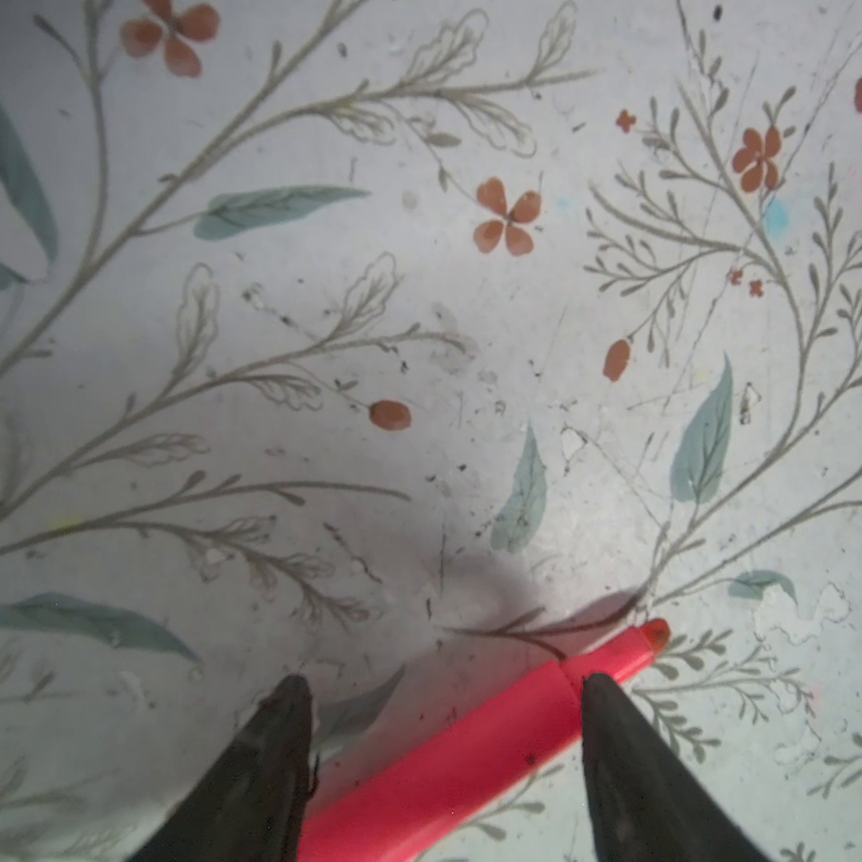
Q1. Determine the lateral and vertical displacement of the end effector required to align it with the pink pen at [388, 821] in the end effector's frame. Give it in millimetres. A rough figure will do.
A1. 12 to the left, 22 down

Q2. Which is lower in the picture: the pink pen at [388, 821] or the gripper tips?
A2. the pink pen at [388, 821]

